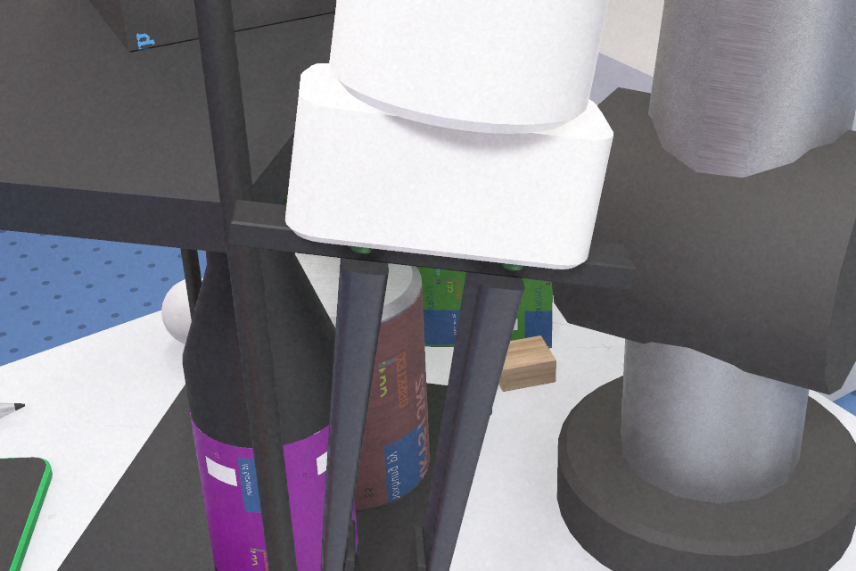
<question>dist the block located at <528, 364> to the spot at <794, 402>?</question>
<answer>18.0 cm.</answer>
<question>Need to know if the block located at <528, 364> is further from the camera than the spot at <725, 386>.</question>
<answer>Yes.</answer>
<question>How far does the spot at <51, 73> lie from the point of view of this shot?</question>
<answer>42.5 cm.</answer>
